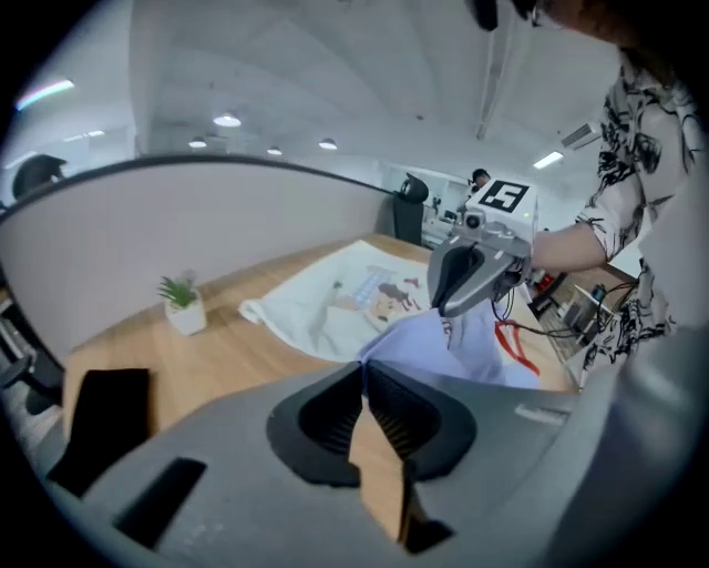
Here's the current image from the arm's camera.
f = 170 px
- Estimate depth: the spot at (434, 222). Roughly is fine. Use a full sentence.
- From where the picture was taken, the spot at (434, 222) is about 224cm away.
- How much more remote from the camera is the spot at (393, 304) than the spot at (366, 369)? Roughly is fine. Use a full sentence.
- The additional distance from the camera to the spot at (393, 304), beyond the spot at (366, 369), is 25cm.
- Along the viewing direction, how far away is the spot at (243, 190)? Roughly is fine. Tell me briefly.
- The depth of the spot at (243, 190) is 29cm.
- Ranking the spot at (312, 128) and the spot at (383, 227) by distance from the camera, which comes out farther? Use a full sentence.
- Between the spot at (383, 227) and the spot at (312, 128), the one that lies farther from the camera is the spot at (312, 128).
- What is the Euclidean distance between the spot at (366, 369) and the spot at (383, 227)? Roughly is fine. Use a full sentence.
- From the spot at (366, 369) to the spot at (383, 227) it is 109cm.
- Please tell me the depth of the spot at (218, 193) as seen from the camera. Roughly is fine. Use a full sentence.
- Looking through the camera, the spot at (218, 193) is about 24cm away.
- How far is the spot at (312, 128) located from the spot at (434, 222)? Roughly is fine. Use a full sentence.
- As the crow flies, the spot at (312, 128) to the spot at (434, 222) is 541cm.
